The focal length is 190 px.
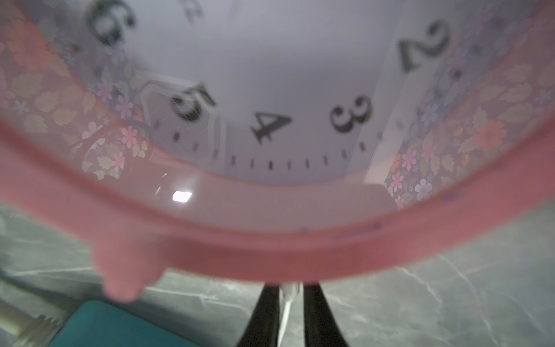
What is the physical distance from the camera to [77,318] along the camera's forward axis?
0.318 feet

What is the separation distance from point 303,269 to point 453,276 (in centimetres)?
7.7

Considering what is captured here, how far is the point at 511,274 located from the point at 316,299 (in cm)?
10.3

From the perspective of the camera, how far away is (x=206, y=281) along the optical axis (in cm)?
9.5

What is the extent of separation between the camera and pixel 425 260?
9.1 centimetres

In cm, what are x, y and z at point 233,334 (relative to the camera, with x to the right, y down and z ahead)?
(-1.7, 5.0, 6.2)

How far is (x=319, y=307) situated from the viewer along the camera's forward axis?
0.227ft

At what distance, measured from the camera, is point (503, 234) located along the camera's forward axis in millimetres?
85

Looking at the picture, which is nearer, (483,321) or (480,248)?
(480,248)

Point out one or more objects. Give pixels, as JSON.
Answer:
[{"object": "thin white cable", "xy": [286, 309]}, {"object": "pink clock", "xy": [270, 240]}]

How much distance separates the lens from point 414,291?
0.101 metres

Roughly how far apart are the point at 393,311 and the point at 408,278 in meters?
0.026

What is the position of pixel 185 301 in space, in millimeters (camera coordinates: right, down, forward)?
(-53, 65, 102)

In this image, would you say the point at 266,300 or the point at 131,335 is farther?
the point at 131,335

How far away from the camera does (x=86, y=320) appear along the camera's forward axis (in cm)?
9.6

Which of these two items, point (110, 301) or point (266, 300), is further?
point (110, 301)

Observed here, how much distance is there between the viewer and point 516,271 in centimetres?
9.6

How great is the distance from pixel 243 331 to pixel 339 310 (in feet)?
0.213
